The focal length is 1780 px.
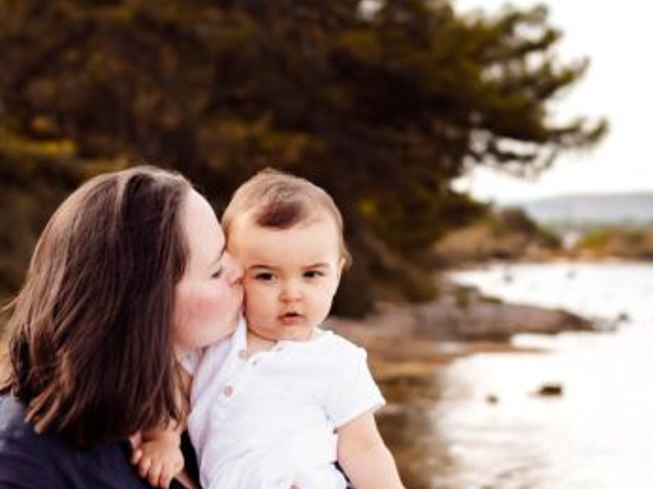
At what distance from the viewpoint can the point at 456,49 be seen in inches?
1425

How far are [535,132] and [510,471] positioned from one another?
21187 mm

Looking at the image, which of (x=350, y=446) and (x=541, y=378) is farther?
(x=541, y=378)

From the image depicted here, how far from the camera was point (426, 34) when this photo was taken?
1423 inches

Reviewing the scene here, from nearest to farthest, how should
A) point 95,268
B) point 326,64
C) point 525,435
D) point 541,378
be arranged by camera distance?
point 95,268 → point 525,435 → point 541,378 → point 326,64

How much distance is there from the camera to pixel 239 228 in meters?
2.74

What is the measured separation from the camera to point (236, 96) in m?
34.8

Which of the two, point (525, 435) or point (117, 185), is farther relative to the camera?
point (525, 435)

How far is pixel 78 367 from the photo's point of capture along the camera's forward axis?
2.33 meters

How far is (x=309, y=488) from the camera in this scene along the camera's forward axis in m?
2.61

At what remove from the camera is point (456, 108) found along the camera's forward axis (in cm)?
3594

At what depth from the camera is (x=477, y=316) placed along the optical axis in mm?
43597

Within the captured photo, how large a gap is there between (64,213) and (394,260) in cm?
4483

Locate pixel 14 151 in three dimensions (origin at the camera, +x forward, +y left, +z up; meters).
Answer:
(27.90, 4.78, 1.43)

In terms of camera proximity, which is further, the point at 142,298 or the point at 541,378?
the point at 541,378

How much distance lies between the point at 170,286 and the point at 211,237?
0.34ft

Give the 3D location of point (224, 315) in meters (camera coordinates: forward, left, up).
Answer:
(2.53, 0.14, -0.10)

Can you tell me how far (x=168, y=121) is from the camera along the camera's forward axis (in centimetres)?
3135

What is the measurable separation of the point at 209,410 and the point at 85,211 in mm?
403

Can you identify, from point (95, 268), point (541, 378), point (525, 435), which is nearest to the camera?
point (95, 268)

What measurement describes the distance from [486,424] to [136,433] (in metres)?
18.9

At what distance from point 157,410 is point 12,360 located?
22cm

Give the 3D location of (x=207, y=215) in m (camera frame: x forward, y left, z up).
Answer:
(2.46, 0.16, 0.04)
